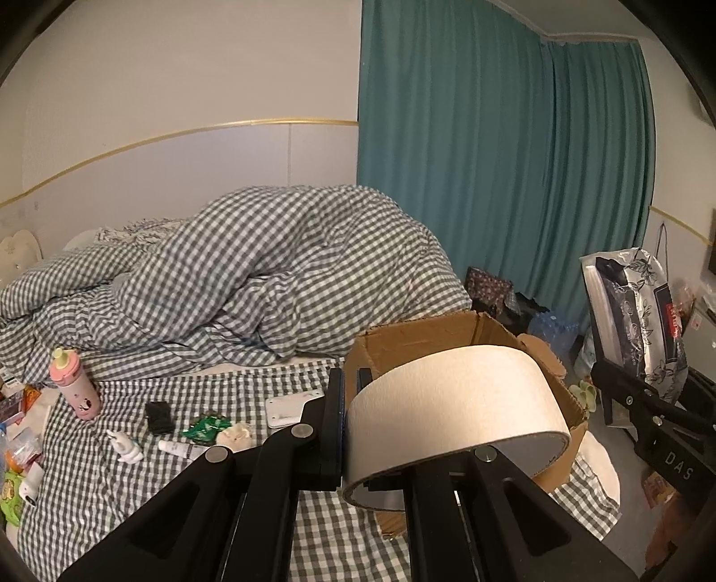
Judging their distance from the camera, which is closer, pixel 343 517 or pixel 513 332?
pixel 343 517

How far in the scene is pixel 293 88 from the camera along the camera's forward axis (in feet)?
3.162

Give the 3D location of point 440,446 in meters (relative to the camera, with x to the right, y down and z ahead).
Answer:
(0.023, 0.035, 0.061)

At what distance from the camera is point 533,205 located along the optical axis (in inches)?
66.69

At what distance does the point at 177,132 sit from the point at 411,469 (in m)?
1.441

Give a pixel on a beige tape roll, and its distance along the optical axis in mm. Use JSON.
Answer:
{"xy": [456, 403], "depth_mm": 67}

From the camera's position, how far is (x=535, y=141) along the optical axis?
1.414 metres

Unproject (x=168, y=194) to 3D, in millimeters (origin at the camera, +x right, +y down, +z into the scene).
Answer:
(-852, -533, 1037)

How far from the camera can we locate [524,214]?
1.723 m

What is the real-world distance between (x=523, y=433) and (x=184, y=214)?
4.667ft

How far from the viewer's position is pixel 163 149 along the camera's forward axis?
920 mm

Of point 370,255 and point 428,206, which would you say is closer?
point 370,255

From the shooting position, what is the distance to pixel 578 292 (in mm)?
1563

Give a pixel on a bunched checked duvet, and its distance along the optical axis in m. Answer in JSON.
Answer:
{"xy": [268, 268], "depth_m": 0.507}

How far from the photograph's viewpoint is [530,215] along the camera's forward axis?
5.680ft

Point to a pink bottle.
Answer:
(75,384)

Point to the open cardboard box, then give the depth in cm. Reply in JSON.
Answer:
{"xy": [447, 331], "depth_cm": 45.5}

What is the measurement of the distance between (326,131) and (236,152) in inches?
17.05

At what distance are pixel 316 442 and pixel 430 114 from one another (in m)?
1.667

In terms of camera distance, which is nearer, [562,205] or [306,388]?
[306,388]

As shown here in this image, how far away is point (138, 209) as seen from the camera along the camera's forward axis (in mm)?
1007
